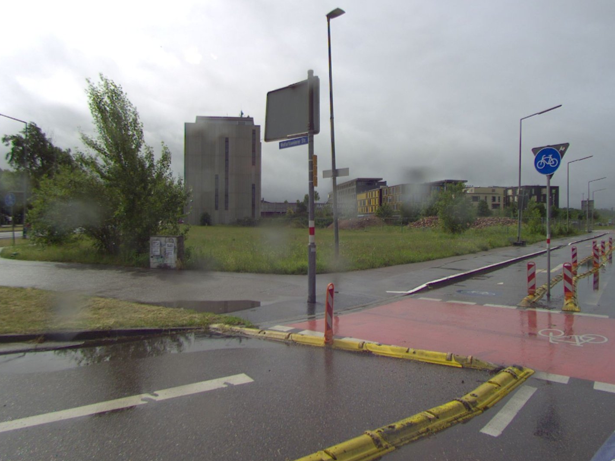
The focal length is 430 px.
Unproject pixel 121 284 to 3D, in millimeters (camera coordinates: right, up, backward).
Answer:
(-4626, -1295, -10448)

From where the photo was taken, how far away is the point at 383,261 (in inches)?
579

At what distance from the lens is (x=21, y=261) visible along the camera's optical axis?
15.6 metres

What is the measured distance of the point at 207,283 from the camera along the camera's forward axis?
10.5m

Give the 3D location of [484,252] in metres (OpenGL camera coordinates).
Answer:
(8.62, -1.00, -21.42)

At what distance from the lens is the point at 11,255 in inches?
659

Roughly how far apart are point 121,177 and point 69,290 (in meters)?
5.02

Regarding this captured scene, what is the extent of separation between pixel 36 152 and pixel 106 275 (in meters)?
34.8

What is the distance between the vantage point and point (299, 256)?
15755 millimetres

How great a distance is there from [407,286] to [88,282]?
26.1 feet

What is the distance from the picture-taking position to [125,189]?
1447 cm

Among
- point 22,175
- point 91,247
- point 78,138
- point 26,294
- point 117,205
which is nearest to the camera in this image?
point 26,294

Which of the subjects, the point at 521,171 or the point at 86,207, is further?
the point at 521,171

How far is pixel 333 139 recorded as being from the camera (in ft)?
46.4

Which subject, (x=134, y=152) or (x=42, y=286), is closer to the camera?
(x=42, y=286)

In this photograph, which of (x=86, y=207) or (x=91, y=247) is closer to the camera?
(x=86, y=207)

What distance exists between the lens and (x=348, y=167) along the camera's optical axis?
555 inches

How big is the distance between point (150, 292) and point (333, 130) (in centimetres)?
800

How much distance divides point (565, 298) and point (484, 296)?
1459 millimetres

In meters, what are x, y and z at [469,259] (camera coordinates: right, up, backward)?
(6.32, -1.09, -17.15)

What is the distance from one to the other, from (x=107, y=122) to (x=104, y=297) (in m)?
8.03

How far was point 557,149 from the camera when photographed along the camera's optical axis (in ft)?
31.4

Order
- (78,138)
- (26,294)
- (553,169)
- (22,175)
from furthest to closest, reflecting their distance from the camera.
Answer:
(22,175), (78,138), (553,169), (26,294)
